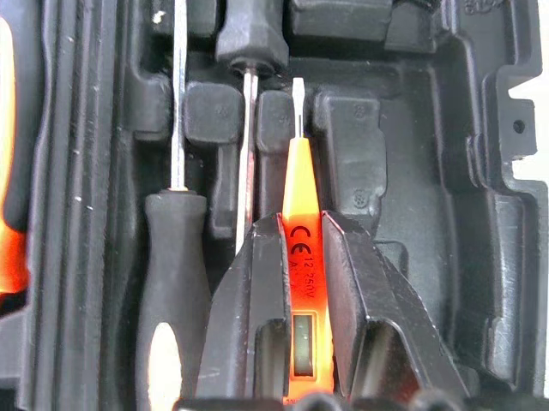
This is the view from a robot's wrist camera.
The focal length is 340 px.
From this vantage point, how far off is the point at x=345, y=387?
7.5 cm
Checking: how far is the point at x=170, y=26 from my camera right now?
11.7 cm
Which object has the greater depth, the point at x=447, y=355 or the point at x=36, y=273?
the point at x=36, y=273
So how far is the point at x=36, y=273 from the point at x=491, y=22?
16.9 cm
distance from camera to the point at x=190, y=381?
10.1 cm
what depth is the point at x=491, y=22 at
11.9 cm
